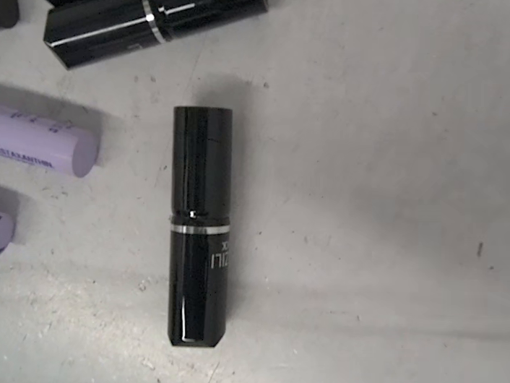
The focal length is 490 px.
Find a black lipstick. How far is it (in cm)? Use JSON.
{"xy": [199, 259], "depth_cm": 16.0}
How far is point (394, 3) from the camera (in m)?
0.166
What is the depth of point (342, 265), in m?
0.173
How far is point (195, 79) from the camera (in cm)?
17.8
